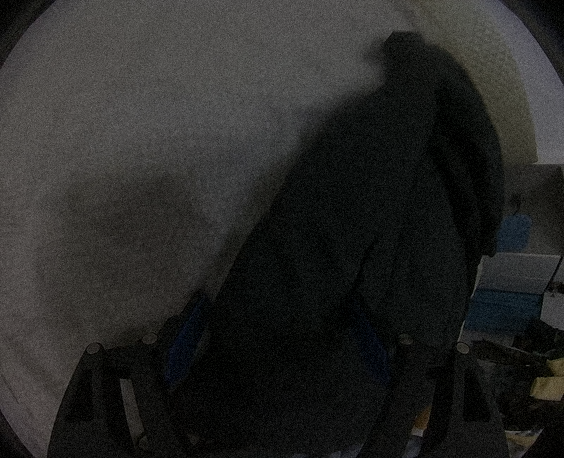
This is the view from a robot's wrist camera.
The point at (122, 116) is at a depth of 9 centimeters.
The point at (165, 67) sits 10 centimeters from the camera.
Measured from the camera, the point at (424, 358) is 6 centimeters away.
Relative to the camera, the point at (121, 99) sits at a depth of 9 centimeters.
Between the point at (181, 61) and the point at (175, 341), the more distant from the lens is the point at (181, 61).
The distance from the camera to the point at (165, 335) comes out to 8 centimeters.
